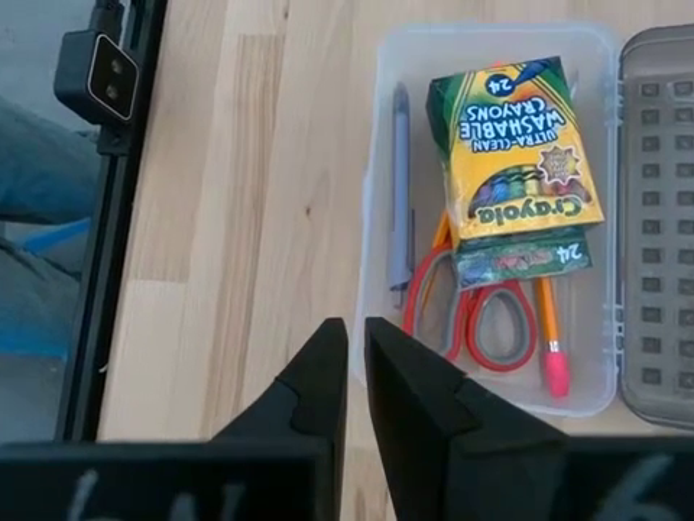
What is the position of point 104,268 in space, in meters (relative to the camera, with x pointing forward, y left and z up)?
(0.311, 0.166, -0.005)

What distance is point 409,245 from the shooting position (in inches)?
11.82

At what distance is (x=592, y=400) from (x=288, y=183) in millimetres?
224

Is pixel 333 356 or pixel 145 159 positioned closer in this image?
pixel 333 356

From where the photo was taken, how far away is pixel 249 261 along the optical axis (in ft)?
1.008

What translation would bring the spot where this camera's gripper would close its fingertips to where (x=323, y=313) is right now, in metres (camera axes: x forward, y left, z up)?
(0.188, 0.018, -0.014)

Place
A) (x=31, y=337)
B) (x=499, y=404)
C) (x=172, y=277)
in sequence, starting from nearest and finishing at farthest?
(x=499, y=404) < (x=172, y=277) < (x=31, y=337)

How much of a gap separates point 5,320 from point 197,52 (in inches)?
19.66

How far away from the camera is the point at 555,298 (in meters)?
0.288

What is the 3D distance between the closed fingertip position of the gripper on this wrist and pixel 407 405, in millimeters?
34

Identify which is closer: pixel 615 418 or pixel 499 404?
pixel 499 404

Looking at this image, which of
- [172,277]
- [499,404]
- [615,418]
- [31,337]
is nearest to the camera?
[499,404]

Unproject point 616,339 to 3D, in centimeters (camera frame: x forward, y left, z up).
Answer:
(28.1, -15.4, -4.5)

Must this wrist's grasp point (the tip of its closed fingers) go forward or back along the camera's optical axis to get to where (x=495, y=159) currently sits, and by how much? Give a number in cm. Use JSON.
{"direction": "forward", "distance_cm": 14.8}

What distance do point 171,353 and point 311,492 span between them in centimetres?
29.1

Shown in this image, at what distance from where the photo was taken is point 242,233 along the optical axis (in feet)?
1.020

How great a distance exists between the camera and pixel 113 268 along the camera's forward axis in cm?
31.3

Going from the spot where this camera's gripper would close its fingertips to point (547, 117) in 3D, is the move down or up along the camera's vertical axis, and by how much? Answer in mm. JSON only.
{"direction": "up", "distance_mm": 95}

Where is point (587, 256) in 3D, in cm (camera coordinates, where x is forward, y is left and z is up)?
(27.4, -13.4, 0.2)

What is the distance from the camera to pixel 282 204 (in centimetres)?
31.2

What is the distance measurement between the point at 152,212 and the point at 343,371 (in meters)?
0.280

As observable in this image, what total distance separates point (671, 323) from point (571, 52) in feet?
0.579

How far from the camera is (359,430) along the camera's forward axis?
0.283 metres

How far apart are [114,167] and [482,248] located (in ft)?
0.834

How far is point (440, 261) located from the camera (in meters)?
0.294

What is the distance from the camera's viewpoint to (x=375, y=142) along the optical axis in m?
0.314
